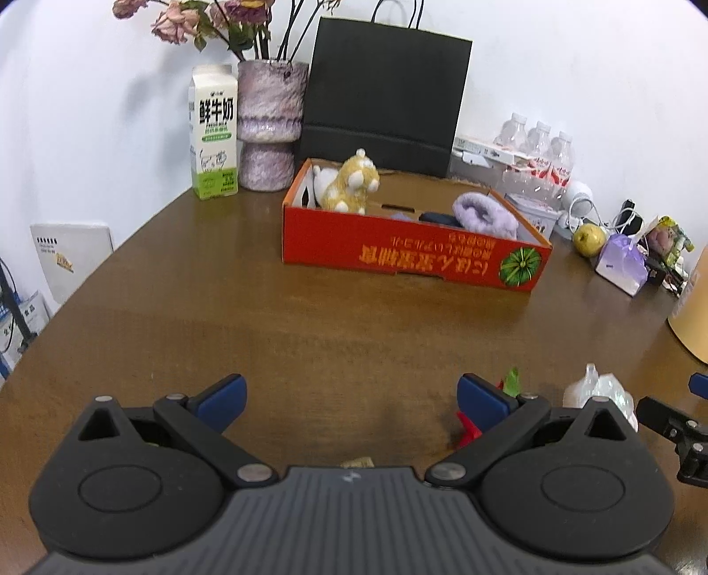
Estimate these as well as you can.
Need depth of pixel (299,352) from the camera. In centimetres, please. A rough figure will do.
27
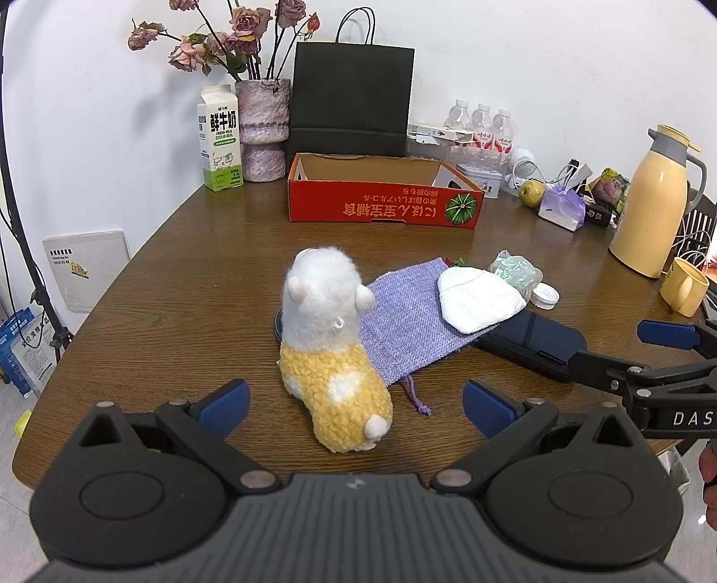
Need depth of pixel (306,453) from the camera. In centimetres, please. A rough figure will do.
22
